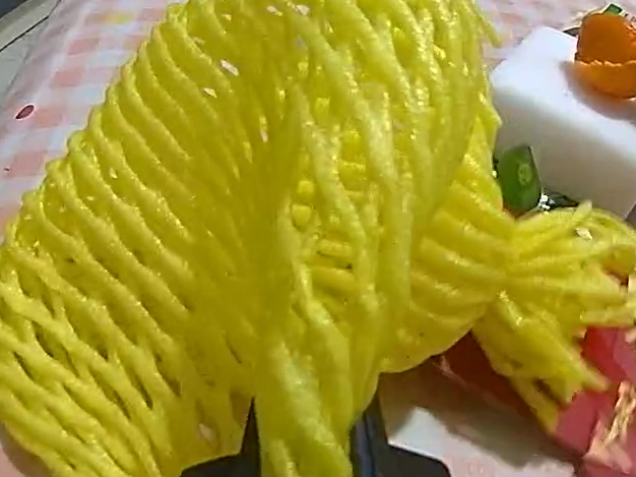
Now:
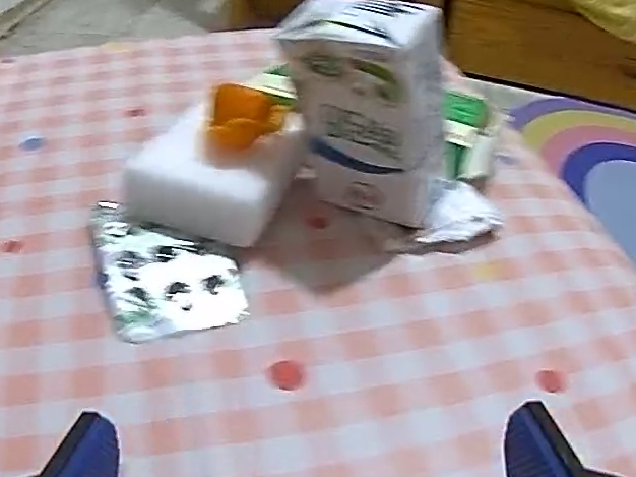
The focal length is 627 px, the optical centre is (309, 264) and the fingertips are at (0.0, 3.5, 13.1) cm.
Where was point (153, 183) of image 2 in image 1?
[527, 116]
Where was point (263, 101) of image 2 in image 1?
out of view
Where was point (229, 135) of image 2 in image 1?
[614, 77]
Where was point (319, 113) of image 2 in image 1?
out of view
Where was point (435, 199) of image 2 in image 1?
out of view
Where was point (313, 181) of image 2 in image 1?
out of view
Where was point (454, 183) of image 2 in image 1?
out of view
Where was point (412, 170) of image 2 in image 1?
out of view
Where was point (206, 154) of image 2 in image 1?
[581, 94]
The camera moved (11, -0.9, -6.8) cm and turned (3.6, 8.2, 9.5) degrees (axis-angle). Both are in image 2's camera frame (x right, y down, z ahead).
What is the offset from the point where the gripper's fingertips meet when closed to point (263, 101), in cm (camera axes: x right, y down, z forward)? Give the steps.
Match in image 1: out of view, so can't triangulate
Depth by eye ≈ 29.2 cm
Right of the camera ≈ -2.2 cm
Down from the camera ≈ -7.8 cm
From the fingertips = (right, down, depth) - fingertips = (-2.2, -7.8, 29.2) - (0.0, 3.5, 13.1) = (-2.2, -11.3, 16.1) cm
Between the fingers? no
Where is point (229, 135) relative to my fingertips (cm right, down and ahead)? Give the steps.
Match in image 1: (614, 77)
Lens distortion: too large to triangulate
Depth by eye ≈ 29.1 cm
Right of the camera = (x - centre x) · depth / focal length = (229 - 309) · 29.1 / 627 = -3.7 cm
Down from the camera = (y - centre y) · depth / focal length = (135 - 264) · 29.1 / 627 = -6.0 cm
From the fingertips = (right, down, depth) - fingertips = (-3.7, -6.0, 29.1) - (0.0, 3.5, 13.1) = (-3.7, -9.5, 16.0) cm
Between the fingers? no
